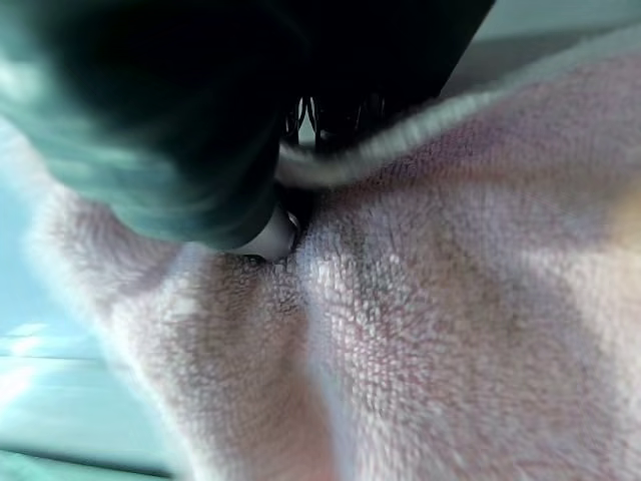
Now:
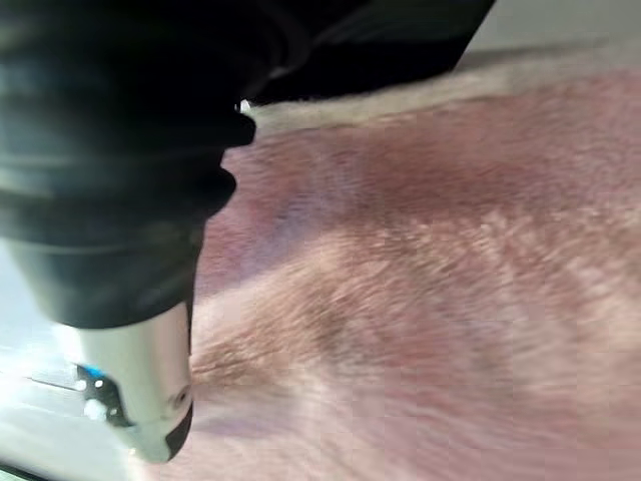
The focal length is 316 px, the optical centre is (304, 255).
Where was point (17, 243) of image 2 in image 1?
moved
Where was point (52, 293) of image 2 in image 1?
moved
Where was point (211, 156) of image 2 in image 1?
on the gripper
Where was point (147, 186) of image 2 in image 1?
on the gripper
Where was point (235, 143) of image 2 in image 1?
on the gripper
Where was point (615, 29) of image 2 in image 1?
out of view
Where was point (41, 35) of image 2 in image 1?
on the gripper
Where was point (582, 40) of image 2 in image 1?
out of view
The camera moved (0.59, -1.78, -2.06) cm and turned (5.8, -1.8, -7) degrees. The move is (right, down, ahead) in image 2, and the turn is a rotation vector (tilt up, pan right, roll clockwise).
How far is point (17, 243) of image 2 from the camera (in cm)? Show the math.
Same point in image 1: it moved, so can't triangulate
Depth: about 6.4 cm
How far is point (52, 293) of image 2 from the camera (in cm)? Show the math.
Same point in image 1: it moved, so can't triangulate
Depth: about 7.2 cm
